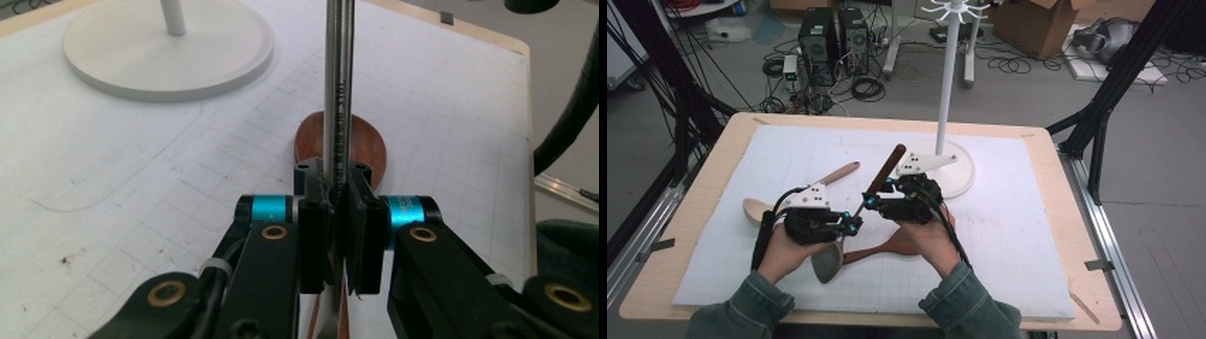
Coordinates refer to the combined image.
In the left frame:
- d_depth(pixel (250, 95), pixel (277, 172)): 5.6 centimeters
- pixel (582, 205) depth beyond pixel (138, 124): 89.4 centimeters
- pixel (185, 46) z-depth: 31.0 centimeters
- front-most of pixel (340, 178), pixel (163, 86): pixel (340, 178)
